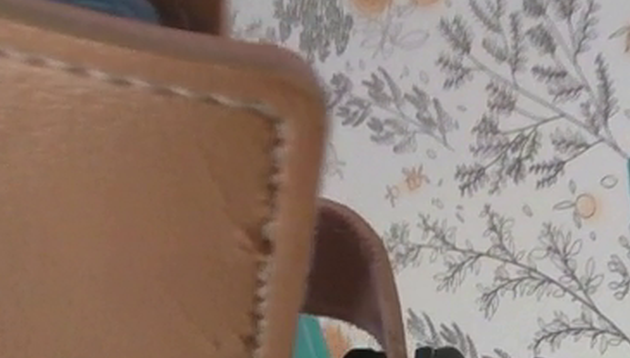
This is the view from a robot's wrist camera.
Estimate the real-world distance between the surface at (130, 258) and the surface at (585, 255). Reply in plain English.
Answer:
The actual distance between the surface at (130, 258) and the surface at (585, 255) is close to 24.3 cm.
Estimate the real-world distance between the surface at (427, 35) and the surface at (258, 272). Reply in plain English.
Answer:
The actual distance between the surface at (427, 35) and the surface at (258, 272) is close to 29.9 cm.
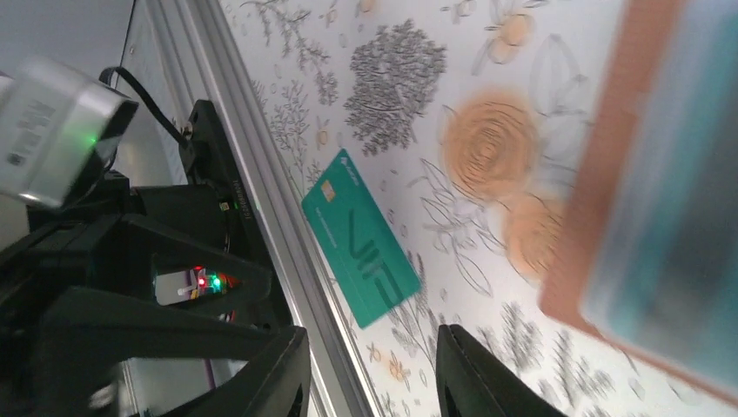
Estimate the real-world distance between the surface at (584, 238) and the surface at (492, 385). Reply in plain English.
Answer:
The actual distance between the surface at (584, 238) and the surface at (492, 385) is close to 7.7 cm.
Estimate the real-world distance between the surface at (181, 35) and the surface at (560, 187). Reply in plain English.
Answer:
The actual distance between the surface at (181, 35) and the surface at (560, 187) is close to 35.2 cm.
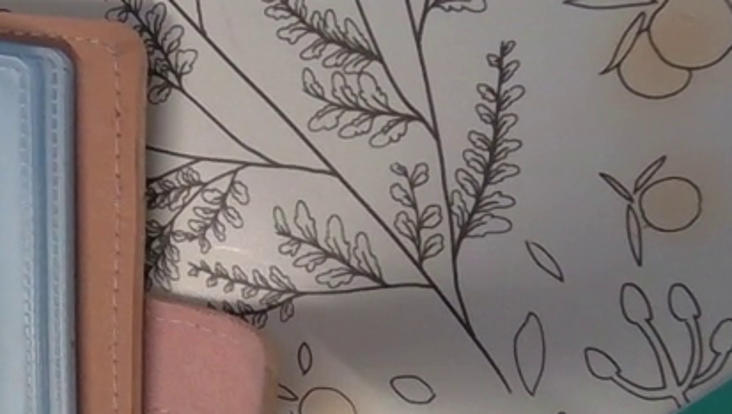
Estimate the real-world distance between the surface at (311, 200) and the surface at (569, 78). Reply in plain English.
Answer:
The actual distance between the surface at (311, 200) and the surface at (569, 78) is close to 3.7 cm.
Estimate the real-world distance between the surface at (532, 103) and the surface at (82, 404). Reply in plain English.
Answer:
The actual distance between the surface at (532, 103) and the surface at (82, 404) is close to 8.1 cm.
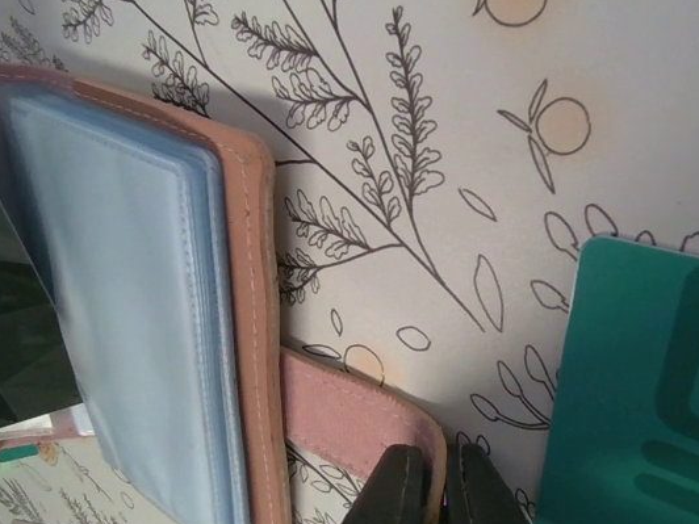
Estimate the real-world distance between the surface at (549, 269) and the surface at (340, 167). Reply in plain English.
Answer:
The actual distance between the surface at (549, 269) and the surface at (340, 167) is close to 3.6 cm.
Estimate the real-world distance between the surface at (606, 447) and the surface at (662, 130). Reply in plain English.
Answer:
The actual distance between the surface at (606, 447) and the surface at (662, 130) is close to 4.4 cm.
